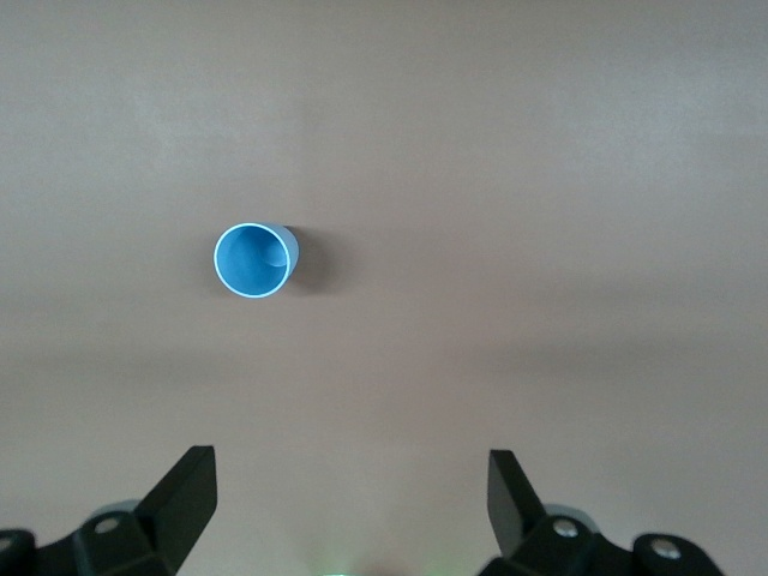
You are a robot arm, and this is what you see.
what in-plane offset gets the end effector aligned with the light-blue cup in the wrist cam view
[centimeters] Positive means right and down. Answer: [-14.5, -5.8]
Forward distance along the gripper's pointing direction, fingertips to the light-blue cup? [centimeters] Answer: 42.0
